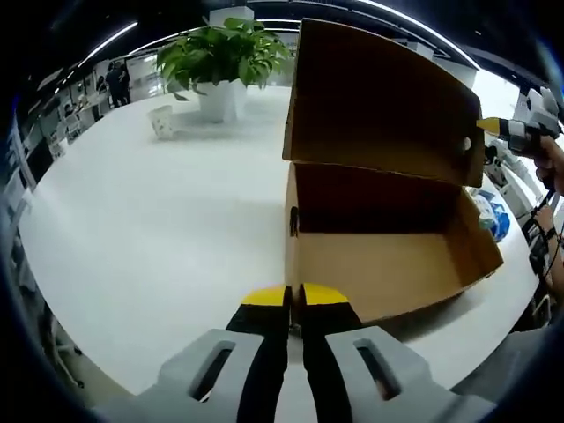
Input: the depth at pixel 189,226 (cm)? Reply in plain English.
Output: It's roughly 23.1 cm from the lens.
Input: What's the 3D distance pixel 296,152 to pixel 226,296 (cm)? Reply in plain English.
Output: Approximately 17.4 cm.
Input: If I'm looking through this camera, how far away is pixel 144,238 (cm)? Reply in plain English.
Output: Looks like 20.6 cm.
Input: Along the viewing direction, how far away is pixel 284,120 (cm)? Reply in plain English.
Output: Around 50.2 cm.
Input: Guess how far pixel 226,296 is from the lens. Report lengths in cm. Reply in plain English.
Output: About 17.5 cm.
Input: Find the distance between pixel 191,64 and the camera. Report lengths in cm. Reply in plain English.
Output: 29.2 cm.
